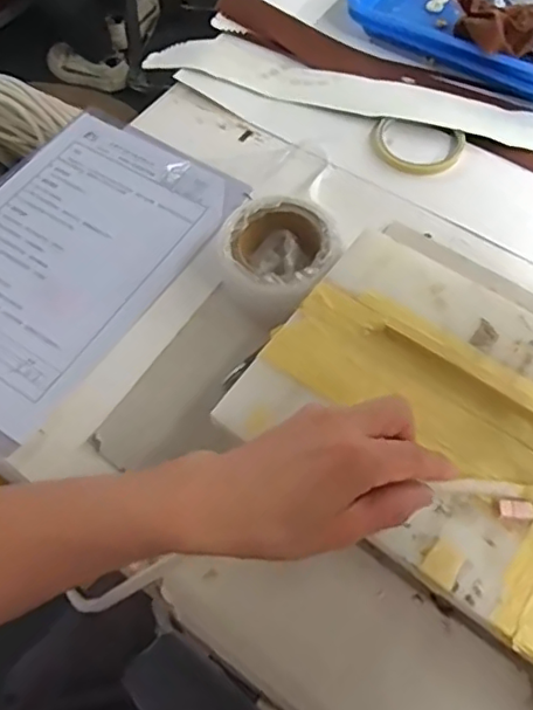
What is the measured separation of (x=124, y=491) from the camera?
38.8 cm

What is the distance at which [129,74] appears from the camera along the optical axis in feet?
5.060

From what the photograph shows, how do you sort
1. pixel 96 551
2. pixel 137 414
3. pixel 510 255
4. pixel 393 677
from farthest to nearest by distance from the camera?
pixel 510 255, pixel 137 414, pixel 393 677, pixel 96 551

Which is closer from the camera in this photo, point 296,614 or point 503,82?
point 296,614

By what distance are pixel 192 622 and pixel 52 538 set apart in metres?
0.124

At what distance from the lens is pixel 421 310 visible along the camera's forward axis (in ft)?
1.568

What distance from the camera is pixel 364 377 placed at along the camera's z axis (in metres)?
0.460

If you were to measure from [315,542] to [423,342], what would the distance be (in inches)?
6.58

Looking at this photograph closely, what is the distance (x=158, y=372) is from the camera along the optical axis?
533mm

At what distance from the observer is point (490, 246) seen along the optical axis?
1.879ft

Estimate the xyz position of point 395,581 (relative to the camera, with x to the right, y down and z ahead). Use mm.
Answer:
(86, 147, 463)

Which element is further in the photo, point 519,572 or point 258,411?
point 258,411

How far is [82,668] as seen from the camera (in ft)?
2.004

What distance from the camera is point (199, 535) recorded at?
36.8cm

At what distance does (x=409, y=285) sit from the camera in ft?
1.590

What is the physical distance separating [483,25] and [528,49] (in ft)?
0.179

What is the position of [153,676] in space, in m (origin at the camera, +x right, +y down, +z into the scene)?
(-0.072, 0.201, 0.458)

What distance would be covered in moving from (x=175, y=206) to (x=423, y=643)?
403mm

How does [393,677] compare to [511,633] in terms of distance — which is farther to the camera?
[393,677]

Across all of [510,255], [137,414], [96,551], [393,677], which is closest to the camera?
[96,551]

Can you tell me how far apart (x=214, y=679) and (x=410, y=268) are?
31.0 cm

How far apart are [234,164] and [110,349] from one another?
21.9cm

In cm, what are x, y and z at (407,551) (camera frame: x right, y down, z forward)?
(8.4, 11.3, 40.9)
